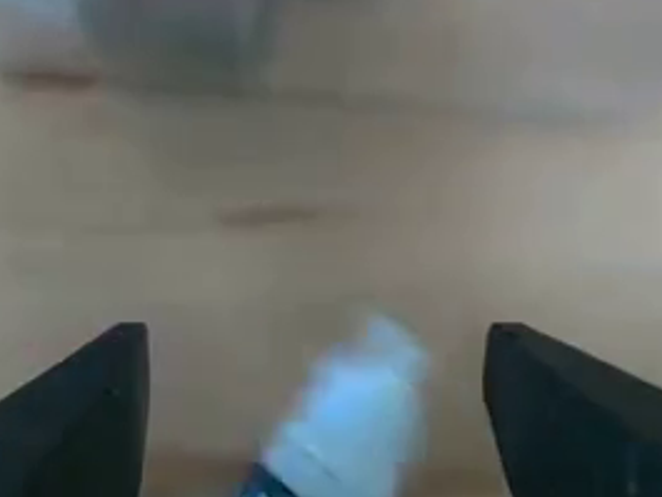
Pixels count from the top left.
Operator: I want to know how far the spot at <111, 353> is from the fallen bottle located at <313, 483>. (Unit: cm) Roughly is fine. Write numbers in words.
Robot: four centimetres
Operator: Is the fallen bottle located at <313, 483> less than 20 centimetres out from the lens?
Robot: yes
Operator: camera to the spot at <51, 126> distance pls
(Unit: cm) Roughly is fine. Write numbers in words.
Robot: twelve centimetres
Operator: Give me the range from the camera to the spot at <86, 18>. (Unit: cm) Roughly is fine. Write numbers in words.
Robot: twelve centimetres
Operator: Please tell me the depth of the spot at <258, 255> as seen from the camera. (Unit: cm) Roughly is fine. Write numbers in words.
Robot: twelve centimetres
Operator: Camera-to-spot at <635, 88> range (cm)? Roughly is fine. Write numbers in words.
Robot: twelve centimetres
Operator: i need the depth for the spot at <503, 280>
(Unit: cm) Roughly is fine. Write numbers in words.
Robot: twelve centimetres
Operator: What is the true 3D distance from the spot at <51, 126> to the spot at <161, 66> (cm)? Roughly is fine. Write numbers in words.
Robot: two centimetres
